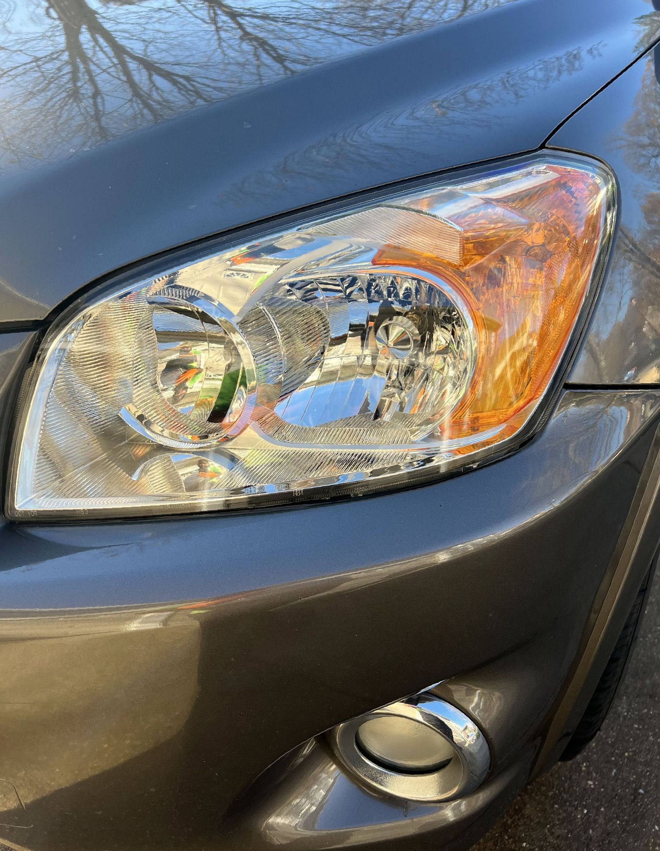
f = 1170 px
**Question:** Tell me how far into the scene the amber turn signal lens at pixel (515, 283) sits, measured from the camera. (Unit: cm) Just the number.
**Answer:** 92.8

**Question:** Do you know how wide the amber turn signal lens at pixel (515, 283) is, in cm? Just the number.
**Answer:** 16.7

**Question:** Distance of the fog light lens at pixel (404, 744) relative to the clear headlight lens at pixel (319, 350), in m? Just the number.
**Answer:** 0.353

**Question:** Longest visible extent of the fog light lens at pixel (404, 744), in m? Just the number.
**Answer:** 0.087

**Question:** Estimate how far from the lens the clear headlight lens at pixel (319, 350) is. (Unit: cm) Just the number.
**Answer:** 92.1

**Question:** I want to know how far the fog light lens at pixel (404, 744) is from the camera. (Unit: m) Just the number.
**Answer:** 1.009

